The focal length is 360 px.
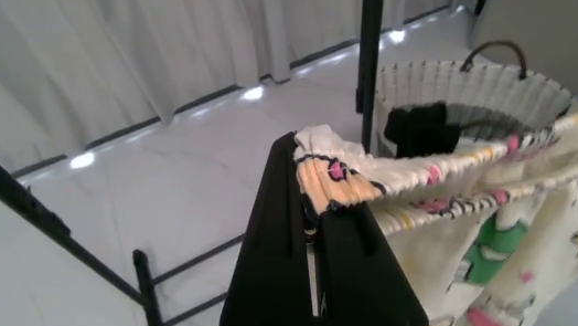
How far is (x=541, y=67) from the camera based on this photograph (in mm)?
1479

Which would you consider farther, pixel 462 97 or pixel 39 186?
pixel 39 186

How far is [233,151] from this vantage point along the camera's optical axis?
141.3 centimetres

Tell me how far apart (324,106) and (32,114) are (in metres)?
1.14

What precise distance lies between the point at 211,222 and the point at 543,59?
1.44m

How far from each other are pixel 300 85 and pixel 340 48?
314mm

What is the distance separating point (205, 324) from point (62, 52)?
1043mm

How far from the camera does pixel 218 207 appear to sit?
1.26 metres

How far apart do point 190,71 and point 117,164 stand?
490 millimetres

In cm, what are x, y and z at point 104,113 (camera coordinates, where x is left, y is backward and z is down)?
(76.4, -143.4, -20.5)

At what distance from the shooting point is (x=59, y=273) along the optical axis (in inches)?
44.79

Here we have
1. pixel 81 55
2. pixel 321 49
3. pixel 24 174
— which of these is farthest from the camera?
pixel 321 49

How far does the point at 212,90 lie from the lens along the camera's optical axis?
1594mm

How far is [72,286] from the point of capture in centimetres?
110.9

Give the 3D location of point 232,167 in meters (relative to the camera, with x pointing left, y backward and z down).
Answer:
(0.217, -1.366, 0.017)

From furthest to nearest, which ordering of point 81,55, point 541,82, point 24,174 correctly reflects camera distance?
point 24,174 → point 81,55 → point 541,82

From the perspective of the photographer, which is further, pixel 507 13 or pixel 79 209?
pixel 507 13

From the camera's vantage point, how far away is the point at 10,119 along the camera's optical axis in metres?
1.25

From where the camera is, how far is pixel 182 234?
1.20 metres

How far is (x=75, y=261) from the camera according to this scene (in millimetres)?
1163

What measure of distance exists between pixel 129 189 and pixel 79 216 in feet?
0.64

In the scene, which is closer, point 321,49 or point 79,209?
point 79,209

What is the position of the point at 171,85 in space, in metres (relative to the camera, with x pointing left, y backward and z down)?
(0.498, -1.488, -0.328)
